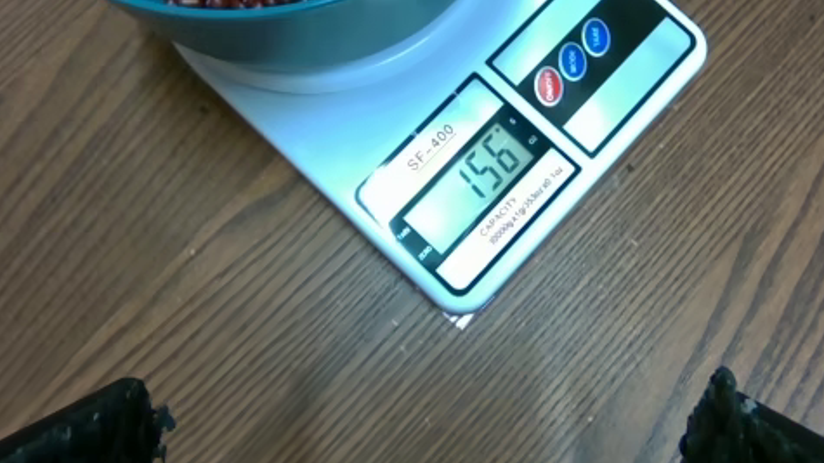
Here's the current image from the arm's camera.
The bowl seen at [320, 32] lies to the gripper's left.
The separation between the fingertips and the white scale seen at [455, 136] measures 135 mm.
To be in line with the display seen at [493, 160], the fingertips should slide 24 mm to the right.
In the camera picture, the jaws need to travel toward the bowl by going up.
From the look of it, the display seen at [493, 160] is 213 mm from the camera.
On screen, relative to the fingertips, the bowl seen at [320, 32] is higher.
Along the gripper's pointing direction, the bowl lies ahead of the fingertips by 90 mm.
